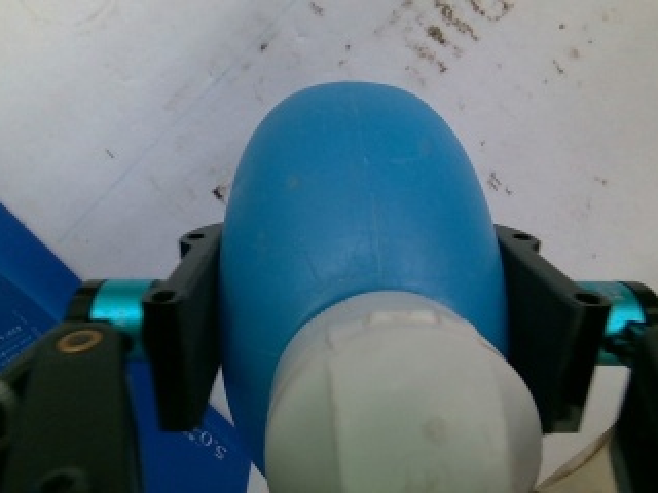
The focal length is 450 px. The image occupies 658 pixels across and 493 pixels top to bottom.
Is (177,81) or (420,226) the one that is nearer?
(420,226)

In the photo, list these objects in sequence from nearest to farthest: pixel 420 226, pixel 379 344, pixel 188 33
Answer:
pixel 379 344 < pixel 420 226 < pixel 188 33

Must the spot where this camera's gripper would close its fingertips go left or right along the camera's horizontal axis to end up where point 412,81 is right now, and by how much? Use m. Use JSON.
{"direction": "right", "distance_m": 0.036}

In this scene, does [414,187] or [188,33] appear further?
[188,33]

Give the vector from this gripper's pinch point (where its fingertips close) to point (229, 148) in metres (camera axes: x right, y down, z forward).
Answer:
(-0.057, -0.057, 0.112)

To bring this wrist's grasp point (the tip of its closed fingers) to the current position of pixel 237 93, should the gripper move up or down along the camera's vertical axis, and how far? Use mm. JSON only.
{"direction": "up", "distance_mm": 84}

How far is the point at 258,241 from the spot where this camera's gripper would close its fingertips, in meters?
0.04

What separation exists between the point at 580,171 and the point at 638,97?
0.05m

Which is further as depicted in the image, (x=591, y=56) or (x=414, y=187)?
(x=591, y=56)

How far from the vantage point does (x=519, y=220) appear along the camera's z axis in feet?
0.80

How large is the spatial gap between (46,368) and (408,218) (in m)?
0.06

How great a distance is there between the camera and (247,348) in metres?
0.08

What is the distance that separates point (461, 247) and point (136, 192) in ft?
0.62

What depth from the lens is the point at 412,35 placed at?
0.22 metres

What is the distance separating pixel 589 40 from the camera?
0.755 ft

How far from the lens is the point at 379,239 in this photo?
0.08m

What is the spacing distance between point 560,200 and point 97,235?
24.7cm

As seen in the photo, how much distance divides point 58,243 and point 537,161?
0.26 metres

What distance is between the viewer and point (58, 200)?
0.22 meters

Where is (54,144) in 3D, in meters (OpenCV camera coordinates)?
(-0.138, -0.051, 0.219)

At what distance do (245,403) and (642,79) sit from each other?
0.26 m

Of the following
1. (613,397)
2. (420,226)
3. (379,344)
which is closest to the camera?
(379,344)

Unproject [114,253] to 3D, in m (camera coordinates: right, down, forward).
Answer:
(-0.113, 0.004, 0.231)

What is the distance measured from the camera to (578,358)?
0.08 metres

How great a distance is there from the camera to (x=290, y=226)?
8.4cm

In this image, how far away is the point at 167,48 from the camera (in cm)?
21.6

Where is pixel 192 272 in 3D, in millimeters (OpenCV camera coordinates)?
(-26, 5, 84)
